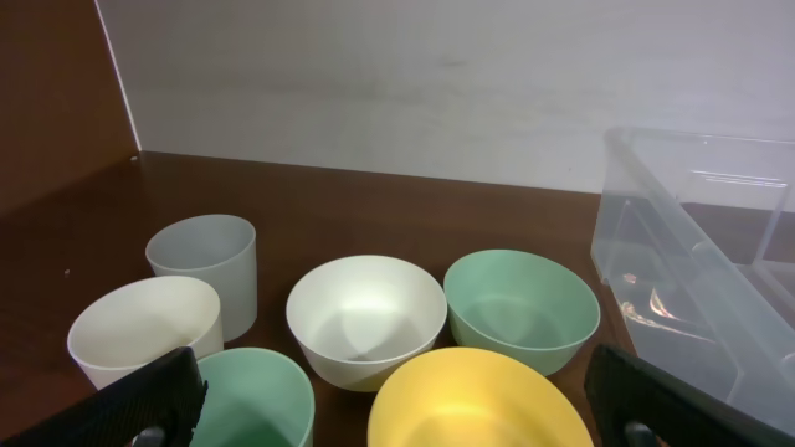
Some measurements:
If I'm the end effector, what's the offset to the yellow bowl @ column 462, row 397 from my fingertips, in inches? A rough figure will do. right 2 inches, down 6 inches, forward 5 inches
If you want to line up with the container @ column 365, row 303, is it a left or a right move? left
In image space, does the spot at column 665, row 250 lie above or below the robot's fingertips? above
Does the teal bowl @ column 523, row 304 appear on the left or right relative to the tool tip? right
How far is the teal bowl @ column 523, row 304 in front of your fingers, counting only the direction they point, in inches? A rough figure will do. 9 inches
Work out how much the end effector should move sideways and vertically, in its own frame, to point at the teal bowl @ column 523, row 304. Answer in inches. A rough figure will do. right 4 inches, down 6 inches
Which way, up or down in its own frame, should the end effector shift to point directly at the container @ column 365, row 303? down
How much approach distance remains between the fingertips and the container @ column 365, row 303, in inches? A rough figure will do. 9 inches
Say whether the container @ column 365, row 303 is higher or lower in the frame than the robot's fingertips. higher
